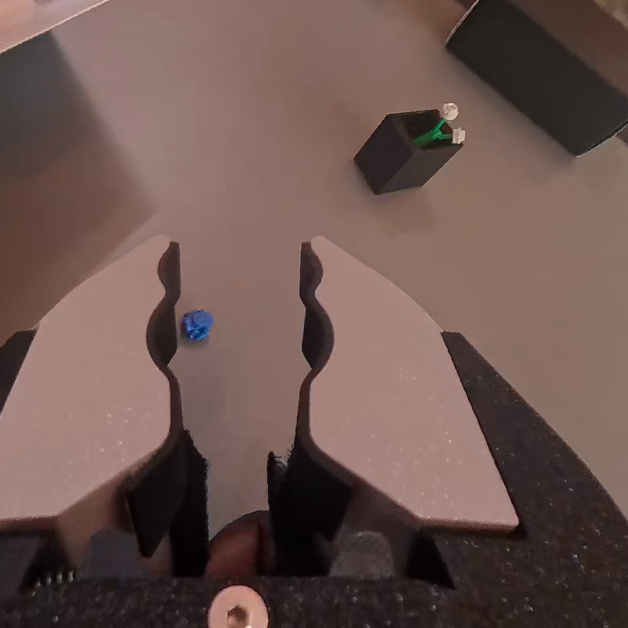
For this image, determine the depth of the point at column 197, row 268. Estimated at 19.0 cm.
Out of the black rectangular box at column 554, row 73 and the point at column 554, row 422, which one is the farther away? The black rectangular box at column 554, row 73 is further away.
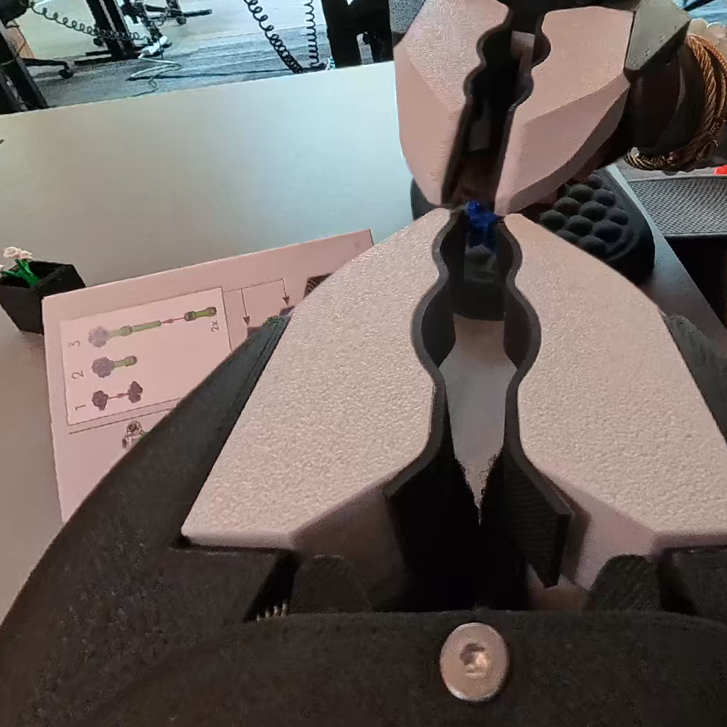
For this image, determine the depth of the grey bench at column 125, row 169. Estimated at 53.0 cm.
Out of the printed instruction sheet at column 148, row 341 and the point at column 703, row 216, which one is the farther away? The point at column 703, row 216 is further away.
